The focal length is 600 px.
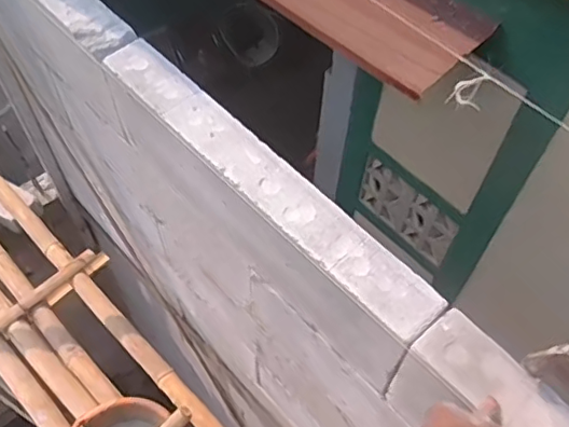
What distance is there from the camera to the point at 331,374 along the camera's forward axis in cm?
94.2

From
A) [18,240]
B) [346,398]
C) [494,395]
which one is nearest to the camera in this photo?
[494,395]

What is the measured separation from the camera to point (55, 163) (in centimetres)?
167.6

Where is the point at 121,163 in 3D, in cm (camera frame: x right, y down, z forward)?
(-31.9, -9.8, 117.0)

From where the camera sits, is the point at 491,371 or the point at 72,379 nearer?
the point at 491,371

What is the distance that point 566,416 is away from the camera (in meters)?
0.630

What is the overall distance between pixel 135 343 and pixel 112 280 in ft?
2.084

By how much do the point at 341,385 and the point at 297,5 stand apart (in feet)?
7.250

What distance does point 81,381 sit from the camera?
4.727 ft

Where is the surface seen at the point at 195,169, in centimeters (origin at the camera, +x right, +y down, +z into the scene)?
(-12.6, -6.2, 85.2)

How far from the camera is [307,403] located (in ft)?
3.826

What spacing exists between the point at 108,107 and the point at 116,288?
1.223 meters

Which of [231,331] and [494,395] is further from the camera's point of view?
[231,331]

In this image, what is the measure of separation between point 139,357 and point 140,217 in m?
0.405

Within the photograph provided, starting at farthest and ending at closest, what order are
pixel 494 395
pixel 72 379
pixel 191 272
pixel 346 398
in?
pixel 72 379 > pixel 191 272 > pixel 346 398 > pixel 494 395

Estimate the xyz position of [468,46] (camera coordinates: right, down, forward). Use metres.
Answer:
(0.824, -0.747, 2.714)

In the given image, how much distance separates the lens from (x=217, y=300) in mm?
1222

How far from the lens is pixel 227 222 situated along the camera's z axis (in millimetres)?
896

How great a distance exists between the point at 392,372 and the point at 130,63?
0.570 metres

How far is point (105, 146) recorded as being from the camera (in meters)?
1.185

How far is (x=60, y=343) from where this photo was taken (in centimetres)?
150.5

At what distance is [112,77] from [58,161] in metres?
0.878
